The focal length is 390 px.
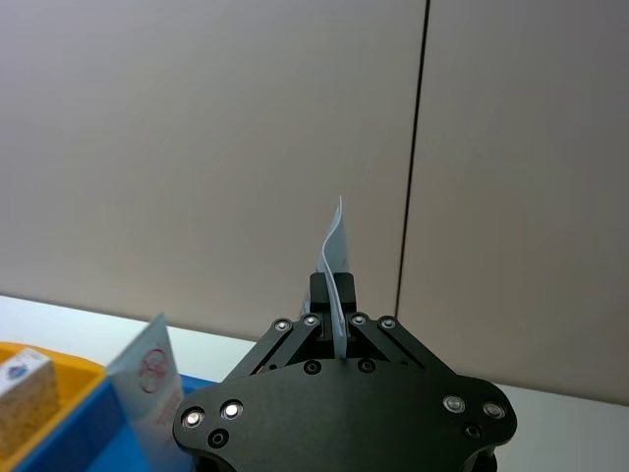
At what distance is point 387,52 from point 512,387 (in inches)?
16.57

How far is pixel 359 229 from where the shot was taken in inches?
17.60

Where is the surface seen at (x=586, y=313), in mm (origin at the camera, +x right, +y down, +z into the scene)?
(294, 86, 416)

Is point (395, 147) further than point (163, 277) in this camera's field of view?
No

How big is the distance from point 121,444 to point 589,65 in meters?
0.592

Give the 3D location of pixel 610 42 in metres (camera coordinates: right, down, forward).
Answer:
(0.244, -0.159, 0.318)

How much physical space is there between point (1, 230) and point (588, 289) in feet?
2.670

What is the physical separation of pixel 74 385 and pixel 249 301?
0.225 m

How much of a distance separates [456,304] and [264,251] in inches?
9.46

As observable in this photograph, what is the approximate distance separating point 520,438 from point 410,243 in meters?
0.244

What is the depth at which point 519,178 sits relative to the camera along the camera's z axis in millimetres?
380

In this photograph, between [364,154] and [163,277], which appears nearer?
[364,154]

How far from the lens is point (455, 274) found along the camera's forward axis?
438 millimetres

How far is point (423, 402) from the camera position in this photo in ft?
0.351

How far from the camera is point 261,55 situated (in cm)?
39.0

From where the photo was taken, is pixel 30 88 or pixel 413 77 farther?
pixel 30 88

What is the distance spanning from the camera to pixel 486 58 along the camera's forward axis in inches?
13.52

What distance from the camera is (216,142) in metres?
0.442

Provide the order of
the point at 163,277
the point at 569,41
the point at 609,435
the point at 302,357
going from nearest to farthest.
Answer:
the point at 302,357 < the point at 569,41 < the point at 609,435 < the point at 163,277

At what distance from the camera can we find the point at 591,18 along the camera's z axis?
31.3cm

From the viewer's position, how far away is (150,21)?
410 mm

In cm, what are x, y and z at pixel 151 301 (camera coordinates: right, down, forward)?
(-25.2, 10.3, 59.2)

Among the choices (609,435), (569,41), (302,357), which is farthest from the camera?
(609,435)
